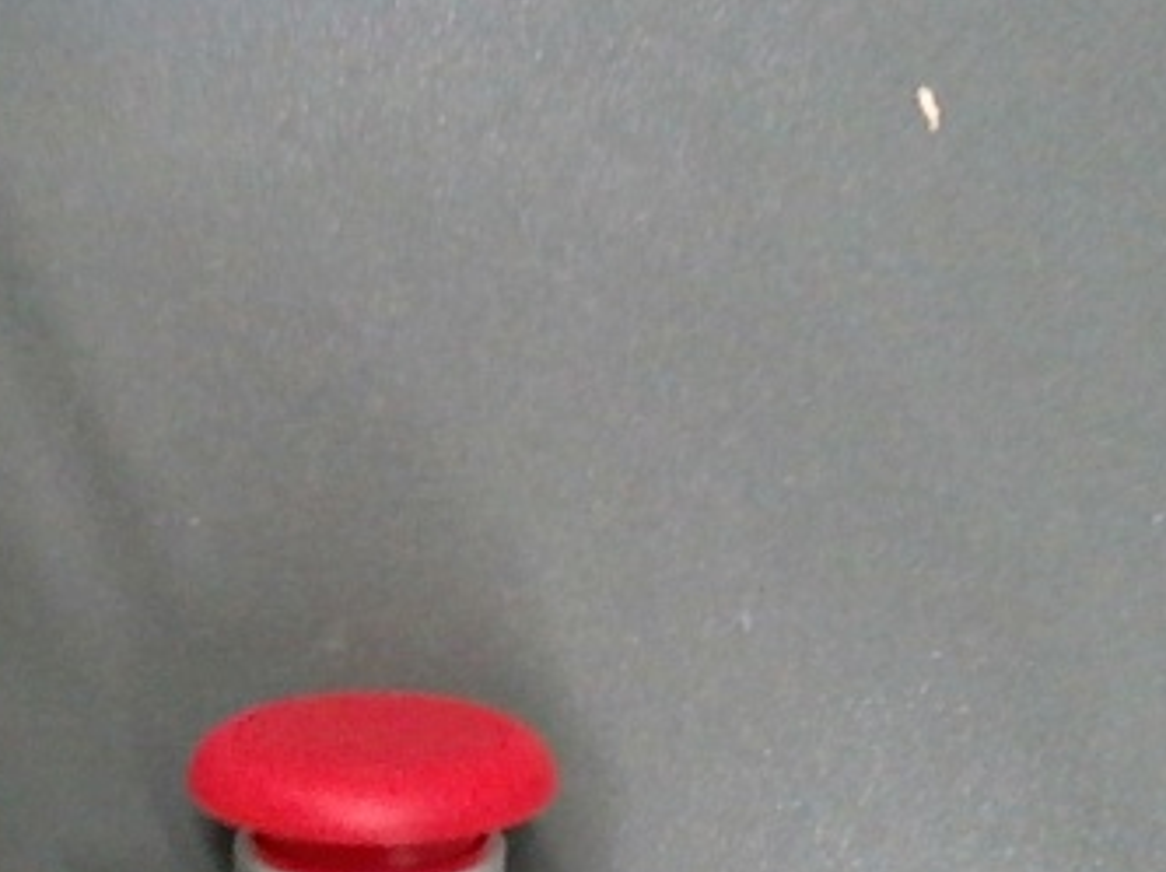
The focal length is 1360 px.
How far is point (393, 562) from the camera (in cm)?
16.2
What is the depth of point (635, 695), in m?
0.164
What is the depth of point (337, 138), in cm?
15.6
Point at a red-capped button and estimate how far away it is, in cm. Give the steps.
Pixel: (351, 782)
Endpoints: (190, 784), (554, 784)
Apparent size = 554 - 190 = 364 px
True size ≈ 3.7 cm
Depth = focal length * true size / apparent size = 1360 * 3.7 / 364 = 13.8 cm
